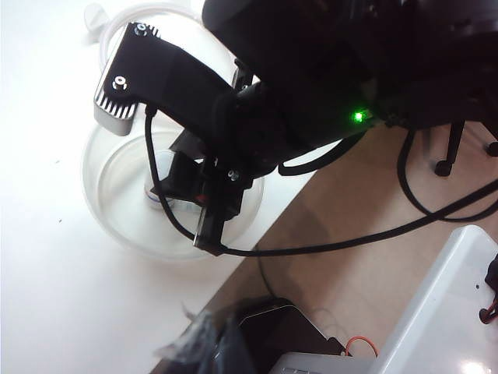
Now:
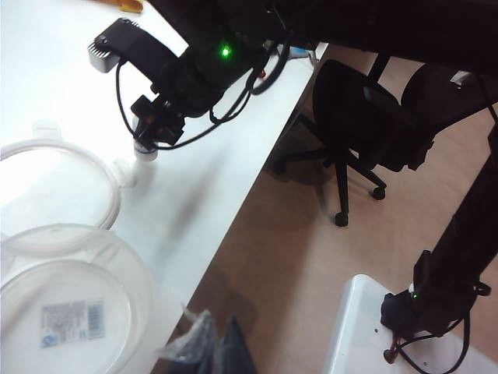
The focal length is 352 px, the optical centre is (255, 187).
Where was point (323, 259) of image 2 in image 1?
[410, 205]
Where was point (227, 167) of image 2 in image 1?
hidden
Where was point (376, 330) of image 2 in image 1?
[477, 286]
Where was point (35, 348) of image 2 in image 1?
[146, 208]
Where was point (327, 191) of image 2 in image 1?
[436, 135]
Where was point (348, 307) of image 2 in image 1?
[452, 255]
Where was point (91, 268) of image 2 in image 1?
hidden
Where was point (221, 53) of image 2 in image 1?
moved
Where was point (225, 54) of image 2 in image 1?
moved
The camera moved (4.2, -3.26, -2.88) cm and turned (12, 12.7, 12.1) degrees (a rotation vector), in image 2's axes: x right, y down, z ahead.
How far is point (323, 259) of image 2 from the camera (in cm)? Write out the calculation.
Match in image 1: (410, 205)
Lens distortion: small
With the camera's turn undone = (410, 205) rotated by (-12, -12.7, -12.1) degrees = (334, 253)
Disparity in x = 334 - 323 = 11 px
Pixels from centre = 334 - 255 = 79 px
Depth = (focal length * move right - pixels from centre * move ahead) / disparity = (352 * 4.2 - 79 * (-2.88)) / 11 = (1478.4 - (-227.52)) / 11 = 1705.92 / 11 = 155.1 cm
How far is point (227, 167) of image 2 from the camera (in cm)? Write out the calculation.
Match in image 1: hidden, so can't triangulate
Estimated depth: about 57.9 cm
